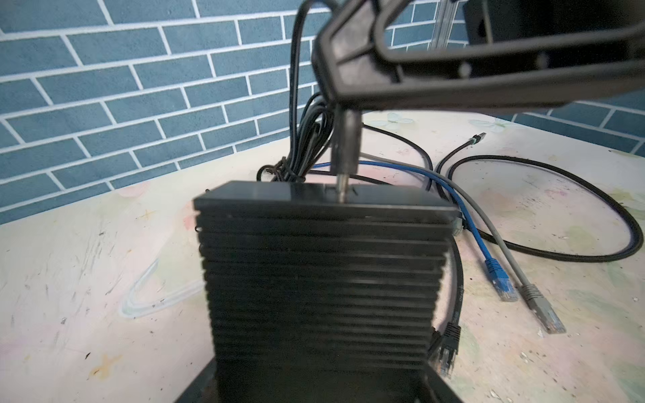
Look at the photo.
the spot at pixel (194, 178) z-depth:
42cm
range to the spot at pixel (211, 357):
20cm
nearer the camera, the spot at pixel (157, 281) or the spot at pixel (168, 12):
the spot at pixel (157, 281)
camera-to-spot at pixel (260, 133) distance:
55cm
nearest to cam (the spot at pixel (124, 307)|the spot at pixel (141, 92)):
the spot at pixel (124, 307)
Distance (the spot at pixel (260, 133), the spot at pixel (194, 178)):
20cm
